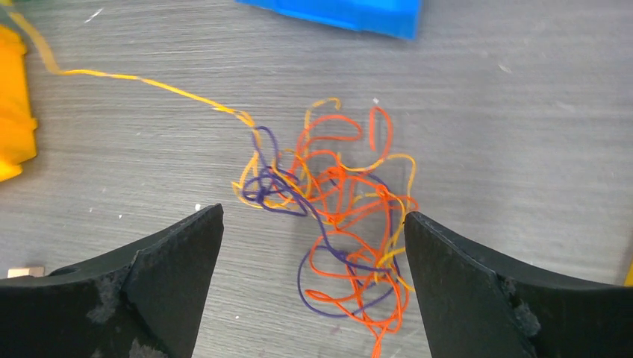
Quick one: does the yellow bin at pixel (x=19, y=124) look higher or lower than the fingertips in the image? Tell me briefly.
The yellow bin at pixel (x=19, y=124) is higher in the image.

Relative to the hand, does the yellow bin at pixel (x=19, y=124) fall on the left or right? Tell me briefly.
Looks like left.

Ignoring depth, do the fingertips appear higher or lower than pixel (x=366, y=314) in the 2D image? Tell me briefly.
The fingertips are higher in the 2D image.

